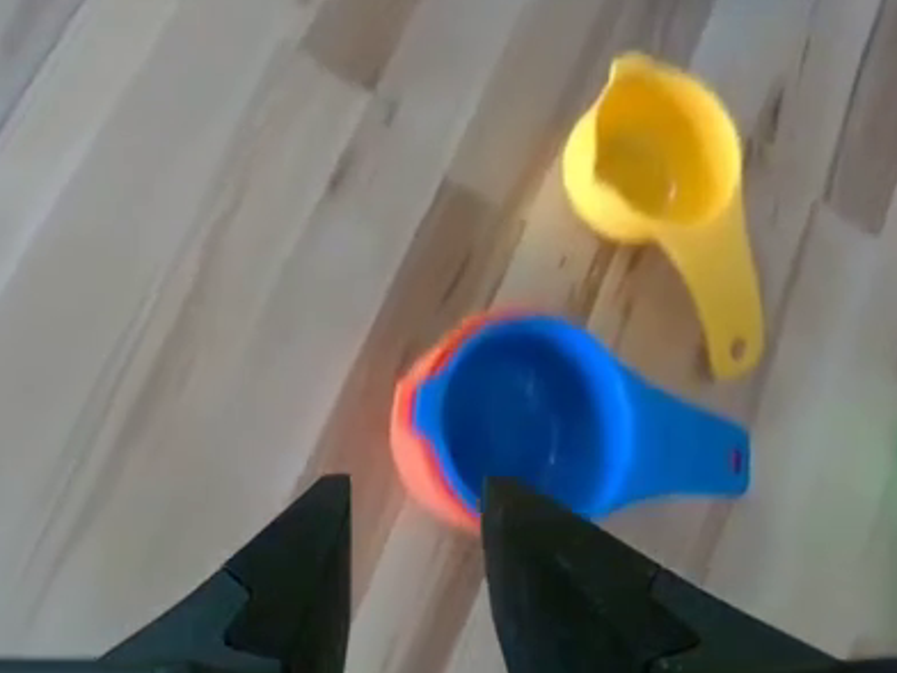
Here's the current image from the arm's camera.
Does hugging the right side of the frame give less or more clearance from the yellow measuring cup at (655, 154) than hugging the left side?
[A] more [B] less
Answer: B
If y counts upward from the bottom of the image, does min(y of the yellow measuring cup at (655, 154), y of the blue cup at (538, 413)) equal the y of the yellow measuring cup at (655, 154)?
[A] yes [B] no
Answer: B
